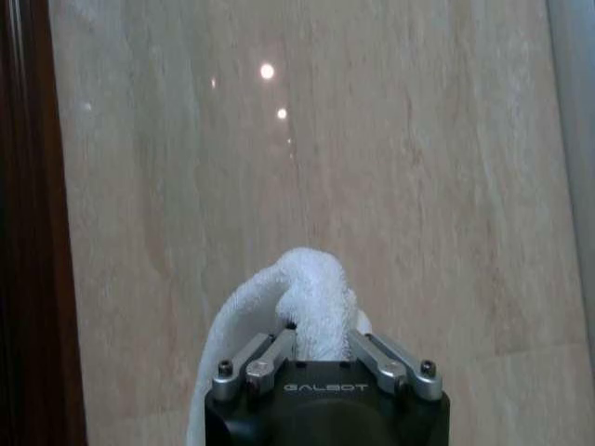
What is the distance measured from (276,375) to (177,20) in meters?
0.353

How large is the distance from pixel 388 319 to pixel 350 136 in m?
0.168

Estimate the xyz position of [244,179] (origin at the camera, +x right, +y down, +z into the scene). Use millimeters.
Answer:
(-69, -43, 360)

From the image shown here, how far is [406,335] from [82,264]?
38.4 cm

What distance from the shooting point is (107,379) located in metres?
0.350

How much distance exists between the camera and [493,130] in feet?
1.244

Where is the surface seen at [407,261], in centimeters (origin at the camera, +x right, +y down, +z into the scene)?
(12.6, 3.1, 36.2)

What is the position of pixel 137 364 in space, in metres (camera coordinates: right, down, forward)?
(-0.194, 0.121, 0.351)

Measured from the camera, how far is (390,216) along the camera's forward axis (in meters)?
0.363

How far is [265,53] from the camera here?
1.185 ft

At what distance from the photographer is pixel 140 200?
1.178 feet

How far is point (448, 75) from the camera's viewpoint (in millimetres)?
366

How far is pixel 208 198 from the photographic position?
0.359 meters

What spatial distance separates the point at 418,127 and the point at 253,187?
0.206m

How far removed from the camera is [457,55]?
0.367 m

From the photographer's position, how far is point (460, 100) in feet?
1.207

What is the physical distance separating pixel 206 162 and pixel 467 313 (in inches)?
13.47

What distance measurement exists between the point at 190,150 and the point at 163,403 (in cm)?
22.1
